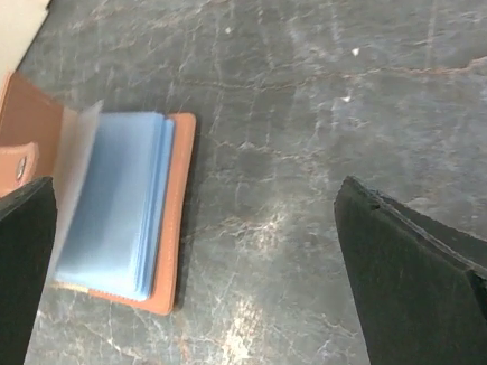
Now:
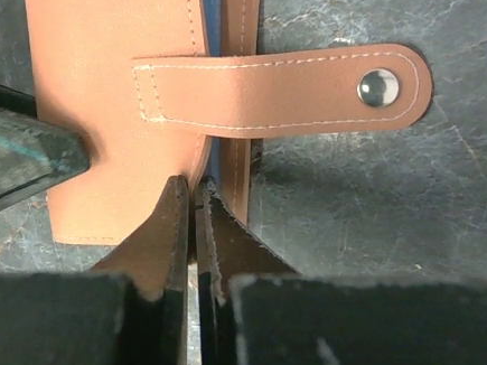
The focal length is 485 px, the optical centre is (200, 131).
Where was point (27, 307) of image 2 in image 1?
on the gripper
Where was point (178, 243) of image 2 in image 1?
on the gripper
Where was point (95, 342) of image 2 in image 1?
on the gripper
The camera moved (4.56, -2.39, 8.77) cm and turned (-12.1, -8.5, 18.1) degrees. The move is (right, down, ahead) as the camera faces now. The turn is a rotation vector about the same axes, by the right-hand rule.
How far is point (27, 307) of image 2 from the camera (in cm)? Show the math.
Match in image 1: it moves with the camera, so can't triangulate
Estimated depth ~ 3.3 cm
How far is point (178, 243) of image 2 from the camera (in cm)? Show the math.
Match in image 1: it moves with the camera, so can't triangulate
Estimated depth ~ 9.3 cm
